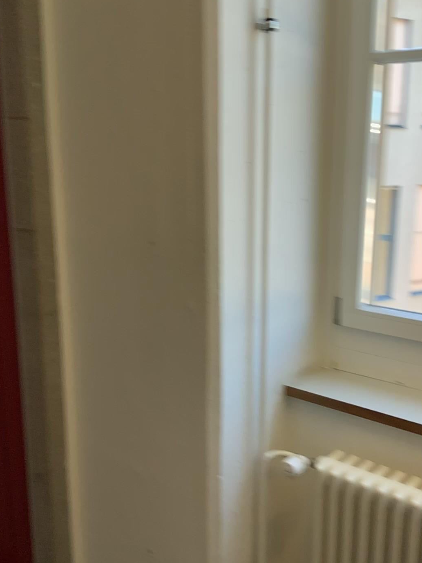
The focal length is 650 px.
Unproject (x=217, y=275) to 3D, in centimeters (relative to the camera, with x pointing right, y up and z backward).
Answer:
(2, 2, -169)

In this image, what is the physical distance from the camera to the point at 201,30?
1.54 meters

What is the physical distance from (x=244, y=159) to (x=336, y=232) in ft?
1.46

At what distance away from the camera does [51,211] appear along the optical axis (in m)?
1.93

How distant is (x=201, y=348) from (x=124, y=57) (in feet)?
2.52

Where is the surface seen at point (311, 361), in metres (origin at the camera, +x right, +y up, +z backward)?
(0.33, -0.26, -2.13)

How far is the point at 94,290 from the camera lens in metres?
1.90

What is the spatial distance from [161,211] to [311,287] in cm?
62

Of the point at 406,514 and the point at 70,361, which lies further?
the point at 70,361

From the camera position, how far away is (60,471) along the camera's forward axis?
6.85 feet

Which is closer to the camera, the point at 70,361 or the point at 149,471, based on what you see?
the point at 149,471

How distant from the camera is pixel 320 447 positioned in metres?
1.92

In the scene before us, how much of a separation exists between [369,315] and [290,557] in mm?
772

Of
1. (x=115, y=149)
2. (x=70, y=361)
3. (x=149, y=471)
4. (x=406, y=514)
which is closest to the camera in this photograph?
(x=406, y=514)

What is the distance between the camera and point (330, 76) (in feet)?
6.34

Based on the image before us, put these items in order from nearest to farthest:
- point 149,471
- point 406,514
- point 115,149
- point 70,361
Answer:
point 406,514 → point 115,149 → point 149,471 → point 70,361

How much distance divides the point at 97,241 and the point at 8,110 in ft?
1.42

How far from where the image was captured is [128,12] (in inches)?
64.8

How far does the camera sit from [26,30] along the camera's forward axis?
5.93 feet

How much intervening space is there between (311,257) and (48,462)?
105 cm

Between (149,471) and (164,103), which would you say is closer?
(164,103)

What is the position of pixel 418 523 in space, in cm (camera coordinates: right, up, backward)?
(52, -60, -159)

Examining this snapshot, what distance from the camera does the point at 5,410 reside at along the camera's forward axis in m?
1.99
